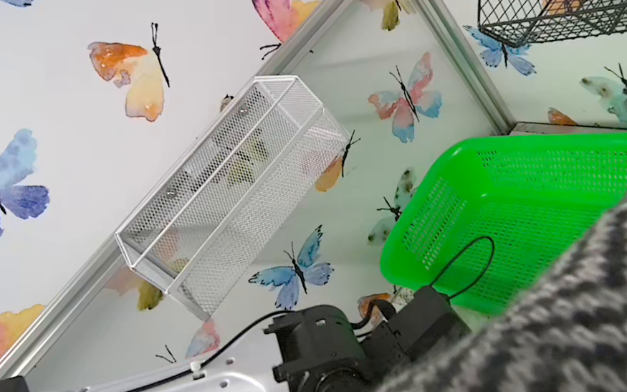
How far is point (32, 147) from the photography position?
2.104 ft

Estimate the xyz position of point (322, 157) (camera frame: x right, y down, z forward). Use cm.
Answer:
(1.5, -4.4, 58.3)

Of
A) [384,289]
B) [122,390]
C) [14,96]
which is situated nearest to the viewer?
[122,390]

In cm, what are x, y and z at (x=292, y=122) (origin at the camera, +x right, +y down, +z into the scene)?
(-2.4, -9.7, 67.4)

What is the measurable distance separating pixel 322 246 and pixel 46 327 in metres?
0.392

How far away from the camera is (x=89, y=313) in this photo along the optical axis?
688 millimetres

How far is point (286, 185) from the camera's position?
564 millimetres

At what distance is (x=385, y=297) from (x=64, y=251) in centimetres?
51.3

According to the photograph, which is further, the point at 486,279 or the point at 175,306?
the point at 175,306

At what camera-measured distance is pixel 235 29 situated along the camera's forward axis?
0.710 m

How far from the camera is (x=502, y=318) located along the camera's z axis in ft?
0.296

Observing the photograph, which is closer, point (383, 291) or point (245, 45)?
point (245, 45)

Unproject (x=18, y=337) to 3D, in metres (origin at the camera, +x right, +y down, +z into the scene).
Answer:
(-0.366, 0.165, 0.659)

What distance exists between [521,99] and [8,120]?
30.87 inches

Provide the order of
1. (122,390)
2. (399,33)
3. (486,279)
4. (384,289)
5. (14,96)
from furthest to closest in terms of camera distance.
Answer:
(384,289)
(399,33)
(486,279)
(14,96)
(122,390)

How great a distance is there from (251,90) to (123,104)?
16.9 centimetres

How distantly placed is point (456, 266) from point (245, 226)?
0.366 meters

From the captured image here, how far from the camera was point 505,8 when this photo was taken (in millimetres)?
686

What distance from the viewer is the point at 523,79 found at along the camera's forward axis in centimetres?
79.7

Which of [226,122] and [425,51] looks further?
[425,51]

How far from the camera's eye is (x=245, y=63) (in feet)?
2.374

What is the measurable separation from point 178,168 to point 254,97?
0.447ft

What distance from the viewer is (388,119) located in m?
0.831
